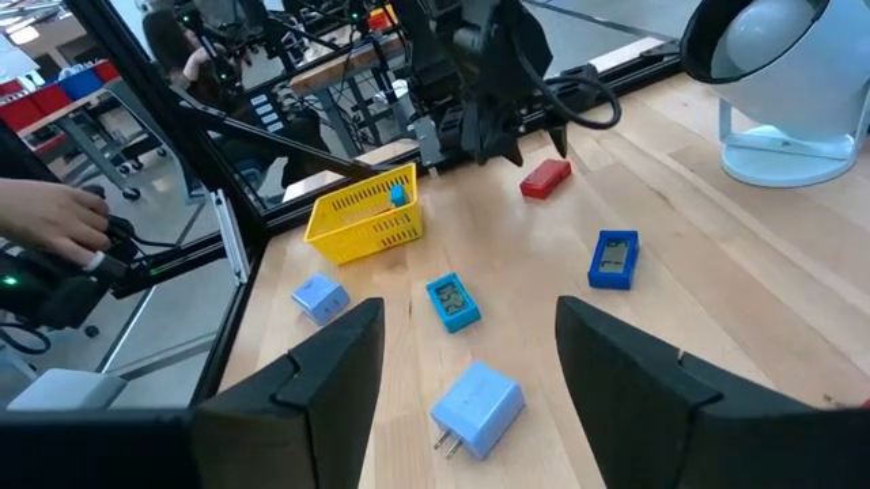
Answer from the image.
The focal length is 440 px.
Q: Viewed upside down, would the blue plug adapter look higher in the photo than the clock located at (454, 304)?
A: yes
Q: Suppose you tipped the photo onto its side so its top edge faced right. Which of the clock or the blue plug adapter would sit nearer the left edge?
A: the blue plug adapter
